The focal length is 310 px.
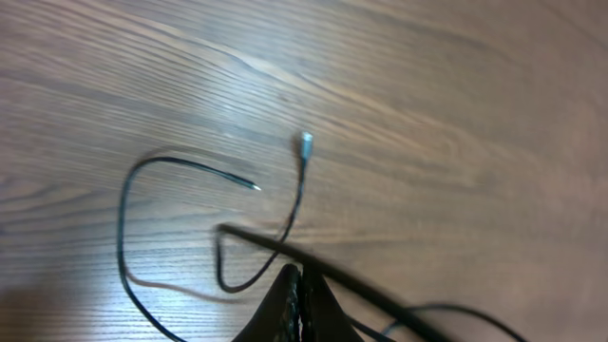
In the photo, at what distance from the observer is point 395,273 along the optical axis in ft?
1.425

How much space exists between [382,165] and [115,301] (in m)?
0.334

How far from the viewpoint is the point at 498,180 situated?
469 millimetres

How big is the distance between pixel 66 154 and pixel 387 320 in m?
0.441

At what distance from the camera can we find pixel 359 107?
1.198 ft

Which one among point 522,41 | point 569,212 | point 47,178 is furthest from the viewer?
point 569,212

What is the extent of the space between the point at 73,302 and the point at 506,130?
1.905 ft

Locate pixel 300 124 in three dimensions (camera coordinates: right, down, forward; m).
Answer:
(-0.005, -0.052, 0.345)

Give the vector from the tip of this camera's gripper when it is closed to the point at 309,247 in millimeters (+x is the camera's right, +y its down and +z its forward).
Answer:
(6, 59, 283)

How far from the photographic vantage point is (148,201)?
306 millimetres

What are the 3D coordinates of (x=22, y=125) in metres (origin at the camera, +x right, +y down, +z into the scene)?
(-0.241, -0.039, 0.260)

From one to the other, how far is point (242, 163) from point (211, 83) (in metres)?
0.087

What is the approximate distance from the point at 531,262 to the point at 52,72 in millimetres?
715

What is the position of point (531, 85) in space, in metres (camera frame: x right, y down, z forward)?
(0.337, -0.128, 0.454)

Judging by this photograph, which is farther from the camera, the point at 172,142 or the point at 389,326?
the point at 389,326

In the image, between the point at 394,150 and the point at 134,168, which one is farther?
the point at 394,150

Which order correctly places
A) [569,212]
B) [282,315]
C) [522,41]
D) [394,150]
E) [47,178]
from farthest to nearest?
[569,212] > [522,41] > [394,150] > [47,178] > [282,315]

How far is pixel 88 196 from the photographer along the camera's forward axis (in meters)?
0.287

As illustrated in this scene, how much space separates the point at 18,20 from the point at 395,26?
0.359 metres

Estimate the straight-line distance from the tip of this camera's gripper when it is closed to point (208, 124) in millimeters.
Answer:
250

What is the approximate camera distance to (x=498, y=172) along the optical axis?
0.465 meters

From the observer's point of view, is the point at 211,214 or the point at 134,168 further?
the point at 211,214

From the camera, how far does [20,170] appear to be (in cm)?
26.6

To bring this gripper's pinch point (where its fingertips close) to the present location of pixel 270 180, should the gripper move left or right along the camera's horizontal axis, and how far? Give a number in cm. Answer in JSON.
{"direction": "left", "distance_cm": 3.8}

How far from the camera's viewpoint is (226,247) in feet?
1.125

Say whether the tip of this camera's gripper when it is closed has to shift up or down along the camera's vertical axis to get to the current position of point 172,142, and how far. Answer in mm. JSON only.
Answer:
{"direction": "up", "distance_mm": 63}

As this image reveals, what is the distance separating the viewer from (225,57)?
0.304 m
